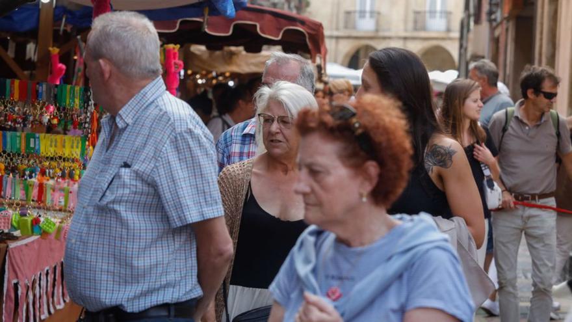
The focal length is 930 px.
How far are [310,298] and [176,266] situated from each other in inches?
44.1

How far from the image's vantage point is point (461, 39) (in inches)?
1614

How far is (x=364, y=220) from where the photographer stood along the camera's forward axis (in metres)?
2.56

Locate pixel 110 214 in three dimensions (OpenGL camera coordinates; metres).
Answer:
(-0.63, -0.20, -3.38)

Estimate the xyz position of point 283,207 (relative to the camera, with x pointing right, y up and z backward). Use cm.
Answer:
(-1, -22, -436)

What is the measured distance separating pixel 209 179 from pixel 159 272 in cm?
39

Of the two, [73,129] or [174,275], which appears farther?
[73,129]

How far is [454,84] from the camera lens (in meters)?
7.02

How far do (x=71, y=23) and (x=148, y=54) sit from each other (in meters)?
5.47

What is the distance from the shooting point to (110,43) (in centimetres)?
348

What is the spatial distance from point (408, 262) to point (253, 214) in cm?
197

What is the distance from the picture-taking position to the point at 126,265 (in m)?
3.39

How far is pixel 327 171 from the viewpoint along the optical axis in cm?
252

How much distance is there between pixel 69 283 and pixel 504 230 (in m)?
5.04

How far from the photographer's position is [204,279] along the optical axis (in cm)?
362

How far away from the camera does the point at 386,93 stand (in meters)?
4.16

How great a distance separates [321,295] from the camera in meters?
2.55

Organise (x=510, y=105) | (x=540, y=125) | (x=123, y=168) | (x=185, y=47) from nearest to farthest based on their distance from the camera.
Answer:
1. (x=123, y=168)
2. (x=540, y=125)
3. (x=510, y=105)
4. (x=185, y=47)

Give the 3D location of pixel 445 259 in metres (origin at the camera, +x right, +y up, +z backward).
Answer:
(0.42, -0.26, -2.46)

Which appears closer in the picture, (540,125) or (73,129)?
(73,129)

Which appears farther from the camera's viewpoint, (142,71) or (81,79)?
(81,79)

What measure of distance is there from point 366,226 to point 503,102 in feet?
25.1

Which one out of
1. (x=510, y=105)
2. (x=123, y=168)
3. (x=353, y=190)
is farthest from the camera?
(x=510, y=105)
